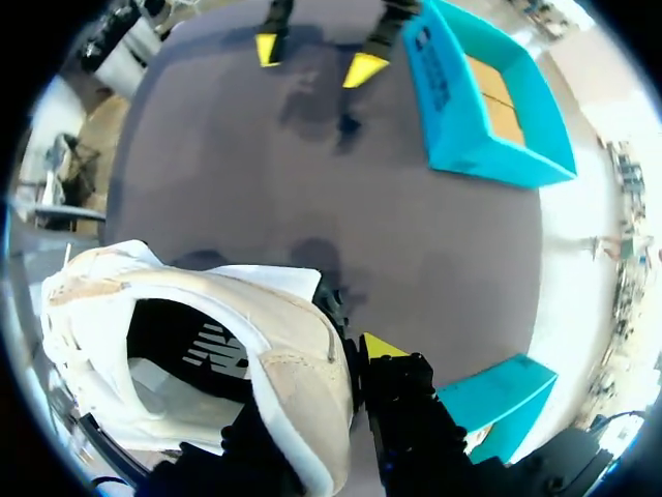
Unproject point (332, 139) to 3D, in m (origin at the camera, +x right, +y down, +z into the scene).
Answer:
(-0.019, -0.170, 0.290)

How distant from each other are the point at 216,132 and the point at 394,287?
14.79 inches

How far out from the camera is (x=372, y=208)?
304 millimetres

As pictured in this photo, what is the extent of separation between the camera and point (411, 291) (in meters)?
0.321

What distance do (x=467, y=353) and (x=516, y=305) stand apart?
0.524 ft

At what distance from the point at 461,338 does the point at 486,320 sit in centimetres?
6.6

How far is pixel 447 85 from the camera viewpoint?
214mm

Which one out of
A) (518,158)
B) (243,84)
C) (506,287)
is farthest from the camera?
(506,287)

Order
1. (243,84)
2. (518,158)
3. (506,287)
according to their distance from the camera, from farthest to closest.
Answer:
(506,287), (243,84), (518,158)

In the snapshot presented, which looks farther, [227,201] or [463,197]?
[463,197]

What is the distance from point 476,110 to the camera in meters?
0.179

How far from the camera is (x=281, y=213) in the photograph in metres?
0.289

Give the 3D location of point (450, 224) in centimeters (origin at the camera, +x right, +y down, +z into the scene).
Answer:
(17.0, -4.9, 32.2)

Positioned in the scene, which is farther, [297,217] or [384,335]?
[384,335]

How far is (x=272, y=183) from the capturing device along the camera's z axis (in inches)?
11.18

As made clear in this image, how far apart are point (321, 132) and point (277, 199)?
12.0 cm

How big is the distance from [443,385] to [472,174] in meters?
0.401

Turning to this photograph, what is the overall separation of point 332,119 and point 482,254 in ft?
1.111

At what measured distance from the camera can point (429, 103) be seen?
0.892 ft

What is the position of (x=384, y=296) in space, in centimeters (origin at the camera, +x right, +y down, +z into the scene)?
(5.7, 6.2, 31.5)

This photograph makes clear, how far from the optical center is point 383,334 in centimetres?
32.0

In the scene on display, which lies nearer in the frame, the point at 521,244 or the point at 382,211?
the point at 382,211

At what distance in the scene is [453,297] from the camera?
332mm
